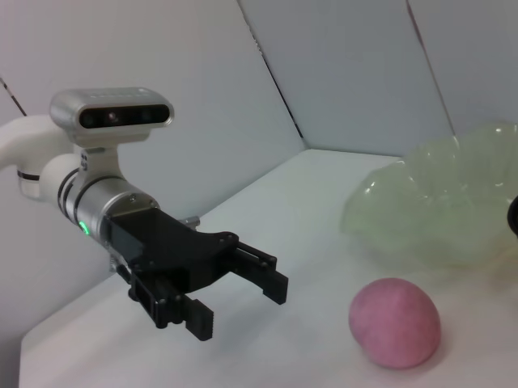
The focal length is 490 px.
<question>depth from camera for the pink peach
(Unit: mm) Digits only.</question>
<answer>357</answer>
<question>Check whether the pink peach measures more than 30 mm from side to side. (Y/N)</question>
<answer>Y.</answer>
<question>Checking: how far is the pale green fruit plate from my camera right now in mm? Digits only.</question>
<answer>539</answer>
